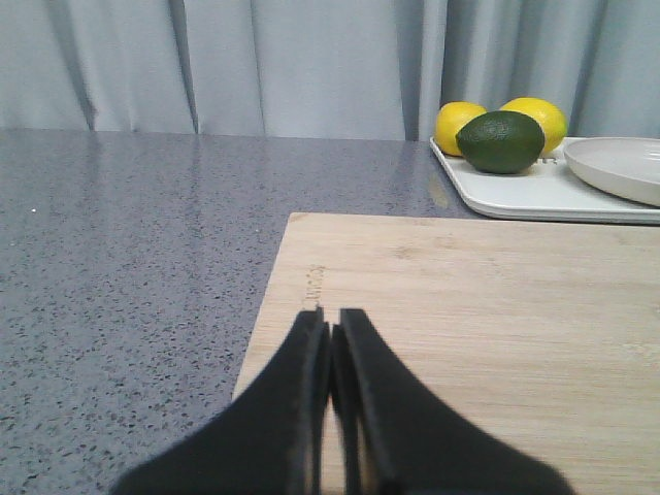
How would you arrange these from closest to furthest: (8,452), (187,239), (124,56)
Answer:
(8,452)
(187,239)
(124,56)

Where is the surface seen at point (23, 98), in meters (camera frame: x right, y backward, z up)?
(-0.401, -0.665, 0.165)

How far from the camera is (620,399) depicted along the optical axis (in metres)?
0.206

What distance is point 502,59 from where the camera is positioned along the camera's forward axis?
68.2 cm

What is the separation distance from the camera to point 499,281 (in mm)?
294

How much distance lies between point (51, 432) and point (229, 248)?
0.587 feet

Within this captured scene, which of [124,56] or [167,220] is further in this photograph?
[124,56]

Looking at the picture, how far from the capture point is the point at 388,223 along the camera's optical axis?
371 mm

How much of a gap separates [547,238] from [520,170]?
19.2cm

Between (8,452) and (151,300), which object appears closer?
(8,452)

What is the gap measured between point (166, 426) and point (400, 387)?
0.503ft

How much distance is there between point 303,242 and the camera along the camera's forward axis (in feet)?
1.106

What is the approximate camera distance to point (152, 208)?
0.430m

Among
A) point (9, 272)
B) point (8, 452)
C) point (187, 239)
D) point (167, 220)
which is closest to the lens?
point (8, 452)

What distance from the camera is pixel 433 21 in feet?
2.036

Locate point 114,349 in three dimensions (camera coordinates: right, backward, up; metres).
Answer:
(-0.106, -0.250, -0.061)

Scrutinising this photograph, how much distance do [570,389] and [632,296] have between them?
0.335ft

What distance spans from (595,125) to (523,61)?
13.5 cm

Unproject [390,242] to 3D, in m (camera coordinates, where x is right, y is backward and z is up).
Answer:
(0.040, -0.339, -0.012)

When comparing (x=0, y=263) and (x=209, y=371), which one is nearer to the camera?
(x=209, y=371)

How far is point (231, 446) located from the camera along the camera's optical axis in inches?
2.54

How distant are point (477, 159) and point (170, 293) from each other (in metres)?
0.347

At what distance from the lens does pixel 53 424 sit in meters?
0.204
